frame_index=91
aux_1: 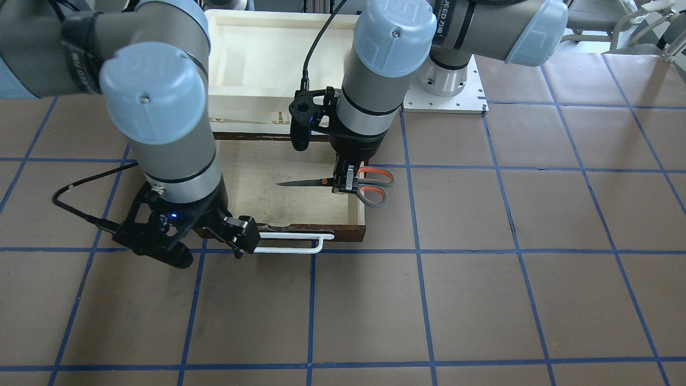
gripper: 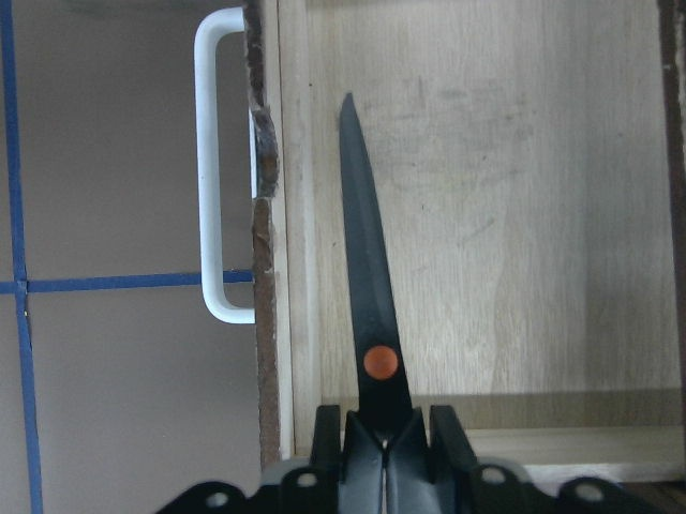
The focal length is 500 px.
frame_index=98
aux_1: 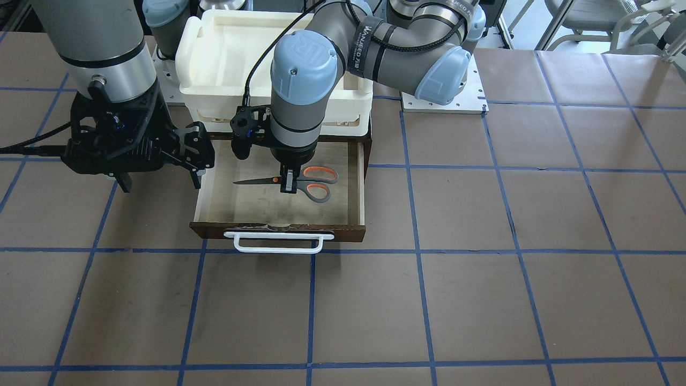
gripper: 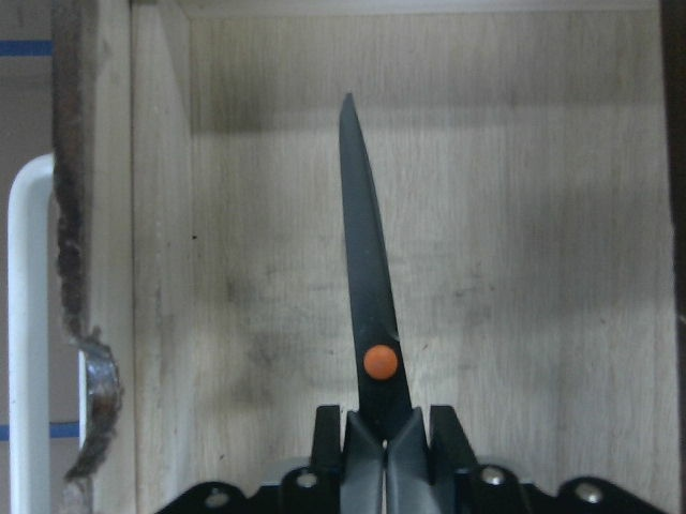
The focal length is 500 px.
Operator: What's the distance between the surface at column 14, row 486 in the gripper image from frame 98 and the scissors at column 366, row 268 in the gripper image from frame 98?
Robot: Somewhere around 0.153 m.
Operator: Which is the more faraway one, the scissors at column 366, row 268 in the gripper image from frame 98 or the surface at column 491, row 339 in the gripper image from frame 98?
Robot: The farther one is the surface at column 491, row 339 in the gripper image from frame 98.
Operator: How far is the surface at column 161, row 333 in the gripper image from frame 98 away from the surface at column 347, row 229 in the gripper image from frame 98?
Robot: It comes to 0.081 m.
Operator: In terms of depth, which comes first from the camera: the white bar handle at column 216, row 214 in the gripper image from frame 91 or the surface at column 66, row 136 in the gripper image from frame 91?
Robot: The white bar handle at column 216, row 214 in the gripper image from frame 91, it seems.
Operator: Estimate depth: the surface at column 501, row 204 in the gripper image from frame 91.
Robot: Approximately 0.287 m.
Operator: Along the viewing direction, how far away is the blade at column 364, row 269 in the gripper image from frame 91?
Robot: Looks like 0.156 m.
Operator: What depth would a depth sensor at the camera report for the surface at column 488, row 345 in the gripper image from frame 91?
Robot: The surface at column 488, row 345 in the gripper image from frame 91 sits about 0.288 m away.
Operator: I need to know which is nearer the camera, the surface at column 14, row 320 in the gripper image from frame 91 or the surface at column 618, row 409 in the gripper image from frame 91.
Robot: The closer one is the surface at column 618, row 409 in the gripper image from frame 91.
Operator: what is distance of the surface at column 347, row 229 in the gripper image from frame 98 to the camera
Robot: Around 0.155 m.
